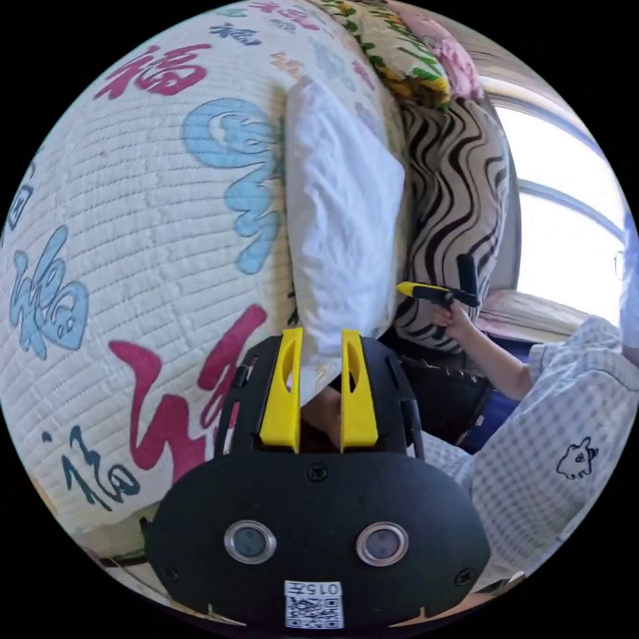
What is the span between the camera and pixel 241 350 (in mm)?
153

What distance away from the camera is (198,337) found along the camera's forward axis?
11.9cm

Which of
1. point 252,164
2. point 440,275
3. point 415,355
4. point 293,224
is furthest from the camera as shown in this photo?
point 415,355

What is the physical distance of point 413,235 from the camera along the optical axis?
0.615 meters

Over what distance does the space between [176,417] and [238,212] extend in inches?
6.59

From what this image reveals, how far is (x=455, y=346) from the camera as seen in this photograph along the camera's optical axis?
22.58 inches

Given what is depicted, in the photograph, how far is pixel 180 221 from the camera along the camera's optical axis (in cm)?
8.9

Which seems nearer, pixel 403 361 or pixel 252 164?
pixel 252 164

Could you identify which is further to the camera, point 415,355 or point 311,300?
point 415,355

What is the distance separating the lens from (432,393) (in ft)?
1.841

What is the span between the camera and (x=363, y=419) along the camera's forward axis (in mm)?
67

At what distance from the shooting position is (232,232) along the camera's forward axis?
0.123m

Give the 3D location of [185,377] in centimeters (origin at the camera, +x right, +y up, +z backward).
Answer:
(-10.4, -3.8, -11.4)

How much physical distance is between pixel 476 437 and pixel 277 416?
860mm

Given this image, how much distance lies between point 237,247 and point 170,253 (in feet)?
0.170

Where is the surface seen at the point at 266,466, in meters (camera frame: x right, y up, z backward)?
(-0.018, -0.043, -0.046)

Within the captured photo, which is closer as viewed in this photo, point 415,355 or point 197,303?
point 197,303

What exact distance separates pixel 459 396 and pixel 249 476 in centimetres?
69.7

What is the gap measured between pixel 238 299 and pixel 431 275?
547 mm

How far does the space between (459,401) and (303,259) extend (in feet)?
2.195

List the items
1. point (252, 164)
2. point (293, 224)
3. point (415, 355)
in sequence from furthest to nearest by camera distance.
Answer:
point (415, 355) → point (293, 224) → point (252, 164)

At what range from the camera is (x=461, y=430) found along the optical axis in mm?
520

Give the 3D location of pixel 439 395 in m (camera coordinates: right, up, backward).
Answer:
(0.399, -0.239, -0.547)
